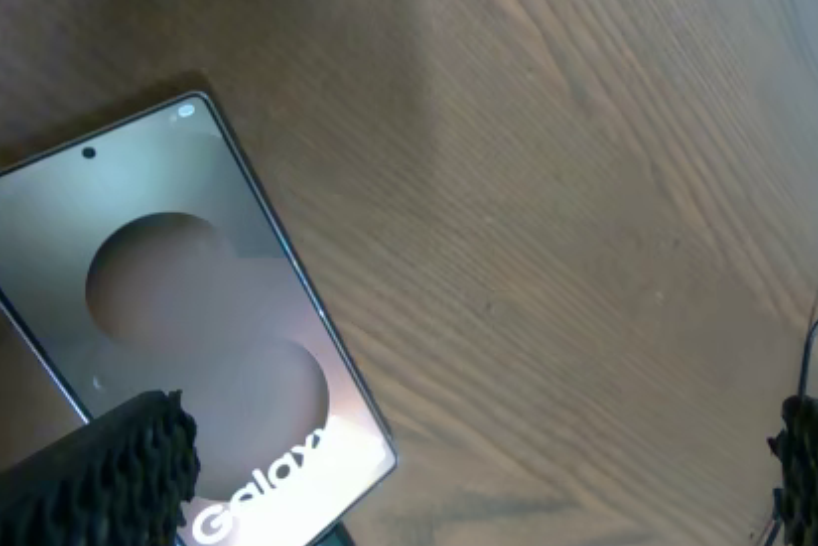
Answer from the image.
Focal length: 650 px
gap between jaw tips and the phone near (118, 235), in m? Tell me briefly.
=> The phone near (118, 235) lies roughly 0.152 metres from the fingertips.
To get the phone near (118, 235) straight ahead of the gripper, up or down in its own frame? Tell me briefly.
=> It's down in the gripper's frame.
